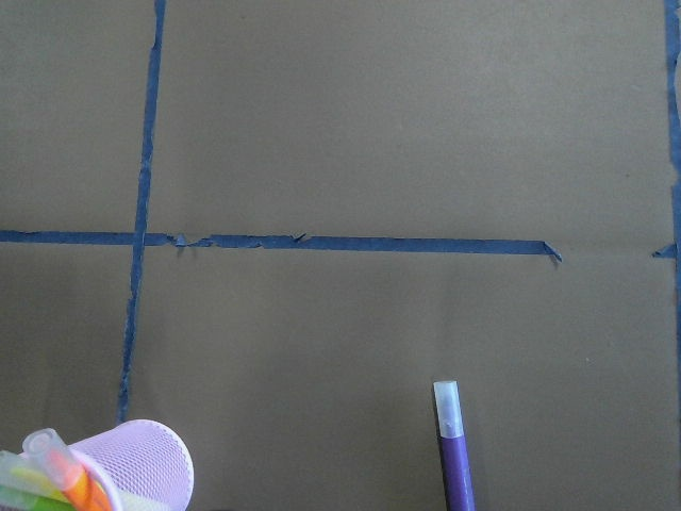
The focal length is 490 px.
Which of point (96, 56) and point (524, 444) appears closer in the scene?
point (524, 444)

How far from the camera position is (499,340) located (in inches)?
13.50

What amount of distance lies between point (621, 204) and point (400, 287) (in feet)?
0.540

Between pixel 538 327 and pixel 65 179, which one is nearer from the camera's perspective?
pixel 538 327

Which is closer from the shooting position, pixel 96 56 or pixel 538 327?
pixel 538 327

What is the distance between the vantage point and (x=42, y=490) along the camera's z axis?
0.270m

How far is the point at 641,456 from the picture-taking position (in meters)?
0.321

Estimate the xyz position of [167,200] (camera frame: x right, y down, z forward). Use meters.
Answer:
(-0.138, -0.042, 0.391)

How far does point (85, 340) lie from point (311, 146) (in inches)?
9.15

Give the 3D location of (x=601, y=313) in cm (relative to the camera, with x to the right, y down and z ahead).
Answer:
(17.8, 4.1, 33.6)

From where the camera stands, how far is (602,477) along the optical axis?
1.058 ft

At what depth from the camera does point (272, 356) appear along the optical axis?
0.363 metres

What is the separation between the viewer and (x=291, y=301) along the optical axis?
367 mm

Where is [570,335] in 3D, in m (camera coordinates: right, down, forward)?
(0.157, 0.056, 0.337)

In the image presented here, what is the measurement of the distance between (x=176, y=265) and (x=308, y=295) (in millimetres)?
107

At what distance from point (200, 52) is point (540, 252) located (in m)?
0.309

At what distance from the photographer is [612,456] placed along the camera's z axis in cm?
32.4

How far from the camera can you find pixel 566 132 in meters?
0.355

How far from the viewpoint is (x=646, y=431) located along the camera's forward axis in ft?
1.058

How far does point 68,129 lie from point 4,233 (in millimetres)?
101

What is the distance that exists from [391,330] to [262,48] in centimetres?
24.6
